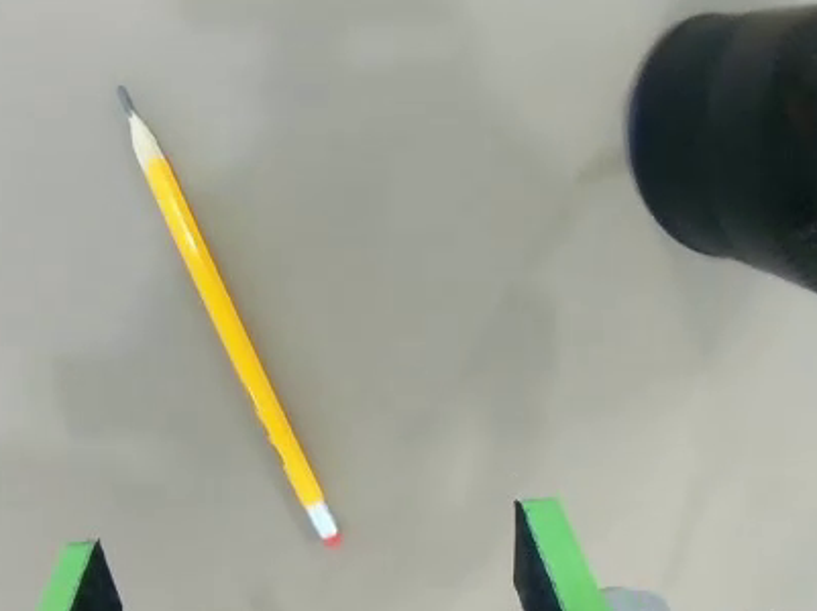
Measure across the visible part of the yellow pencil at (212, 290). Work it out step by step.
Actual size ≈ 16.3 cm
Edge pixels: (118, 89), (332, 545)
Size in pixels = sqrt((332 - 118)^2 + (545 - 89)^2) = 504 px
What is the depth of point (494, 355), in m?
0.232
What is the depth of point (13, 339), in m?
0.228
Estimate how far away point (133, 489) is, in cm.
24.3
